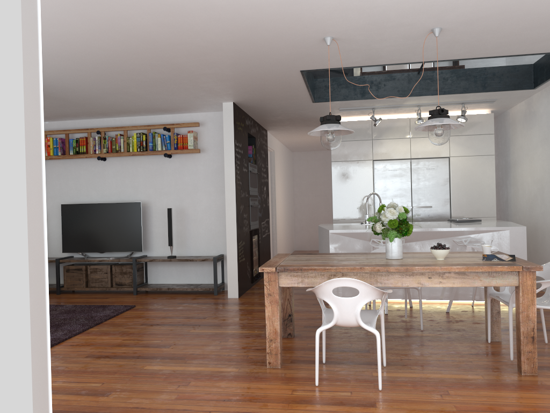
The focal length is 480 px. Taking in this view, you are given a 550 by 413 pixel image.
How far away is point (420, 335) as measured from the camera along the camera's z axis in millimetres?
4174

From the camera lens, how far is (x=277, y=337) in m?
3.44

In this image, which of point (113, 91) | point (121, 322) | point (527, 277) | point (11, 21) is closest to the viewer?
point (11, 21)

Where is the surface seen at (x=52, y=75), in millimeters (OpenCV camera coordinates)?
(-2178, -1283, 4672)

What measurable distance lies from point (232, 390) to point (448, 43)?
325cm

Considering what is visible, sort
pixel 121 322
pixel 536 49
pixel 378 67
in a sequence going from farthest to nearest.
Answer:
pixel 378 67 → pixel 121 322 → pixel 536 49

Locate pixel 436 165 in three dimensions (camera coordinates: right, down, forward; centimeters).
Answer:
(244, -61, 716)

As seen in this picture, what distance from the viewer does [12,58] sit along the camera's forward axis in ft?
5.45

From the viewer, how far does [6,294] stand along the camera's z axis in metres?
1.67

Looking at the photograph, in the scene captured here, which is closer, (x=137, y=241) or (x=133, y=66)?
(x=133, y=66)

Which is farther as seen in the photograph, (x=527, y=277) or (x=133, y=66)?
(x=133, y=66)

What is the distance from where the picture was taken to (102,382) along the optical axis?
327 centimetres

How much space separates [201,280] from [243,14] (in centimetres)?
426

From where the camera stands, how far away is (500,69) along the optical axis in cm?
585

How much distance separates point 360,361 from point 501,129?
547 centimetres

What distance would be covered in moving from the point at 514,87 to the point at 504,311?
2734 mm

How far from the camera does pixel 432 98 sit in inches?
244

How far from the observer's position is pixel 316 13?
3.33m

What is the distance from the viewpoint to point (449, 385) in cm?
303

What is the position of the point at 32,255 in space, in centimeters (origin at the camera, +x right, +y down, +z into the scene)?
(-86, 17, 168)

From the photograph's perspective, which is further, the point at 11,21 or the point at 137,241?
the point at 137,241

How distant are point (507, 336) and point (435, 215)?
3.28 metres

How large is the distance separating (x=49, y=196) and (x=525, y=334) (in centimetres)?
646
